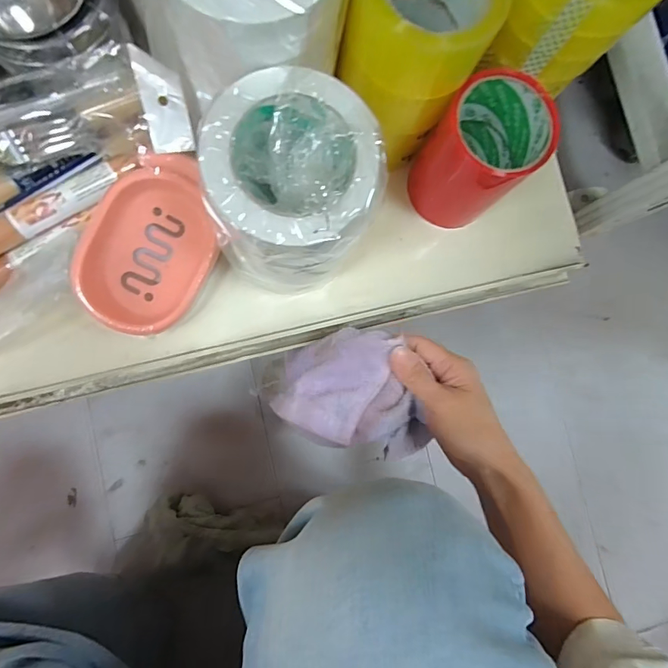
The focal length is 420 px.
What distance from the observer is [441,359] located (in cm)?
36.1

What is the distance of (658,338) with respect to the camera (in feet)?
2.06

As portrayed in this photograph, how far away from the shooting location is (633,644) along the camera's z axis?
265mm

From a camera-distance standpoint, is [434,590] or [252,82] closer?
[434,590]

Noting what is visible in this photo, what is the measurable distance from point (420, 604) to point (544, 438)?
1.674ft

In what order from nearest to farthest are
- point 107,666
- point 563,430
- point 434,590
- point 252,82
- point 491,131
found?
point 434,590 < point 252,82 < point 107,666 < point 491,131 < point 563,430

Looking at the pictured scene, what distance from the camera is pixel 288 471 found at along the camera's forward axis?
0.55 meters

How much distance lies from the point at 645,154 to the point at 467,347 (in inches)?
12.50

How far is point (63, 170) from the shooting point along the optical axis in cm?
38.2

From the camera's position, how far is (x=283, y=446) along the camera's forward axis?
0.55 m

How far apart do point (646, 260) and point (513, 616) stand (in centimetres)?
59.0

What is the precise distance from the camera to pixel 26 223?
35.8 centimetres

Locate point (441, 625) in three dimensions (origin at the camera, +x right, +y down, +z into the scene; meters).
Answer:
(0.045, 0.121, 0.177)

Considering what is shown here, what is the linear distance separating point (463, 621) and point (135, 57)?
0.42 meters

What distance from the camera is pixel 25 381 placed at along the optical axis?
0.39 meters

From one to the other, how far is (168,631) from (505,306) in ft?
1.95

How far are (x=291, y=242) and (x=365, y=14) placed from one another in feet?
0.57

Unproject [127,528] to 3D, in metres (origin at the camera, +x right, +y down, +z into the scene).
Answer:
(-0.251, 0.236, 0.516)

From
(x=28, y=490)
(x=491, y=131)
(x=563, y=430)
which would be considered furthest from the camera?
(x=563, y=430)

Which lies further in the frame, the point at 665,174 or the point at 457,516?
the point at 665,174

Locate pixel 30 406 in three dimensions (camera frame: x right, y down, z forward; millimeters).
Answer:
(-294, 70, 412)

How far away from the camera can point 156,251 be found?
0.39 metres

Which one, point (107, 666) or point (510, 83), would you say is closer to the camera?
point (107, 666)
